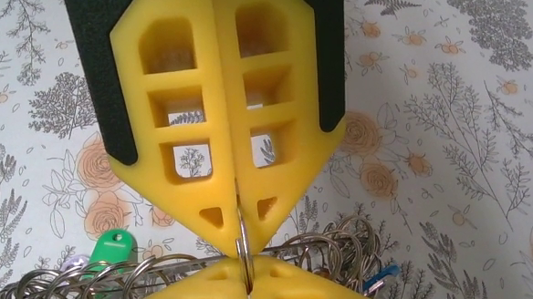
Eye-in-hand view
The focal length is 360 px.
Prompt: After rotating the frame by 180°, which direction from the blue tag located at (386, 273), right or left, would you look to find the green tag located at (111, 249)?
a. right
b. left
Response: a. right

Prompt: To push the green tag located at (111, 249) away from the blue tag located at (386, 273), should I put my hand on the right or left side of the green tag located at (111, 249), as seen from the camera?
a. right
b. left
Response: a. right

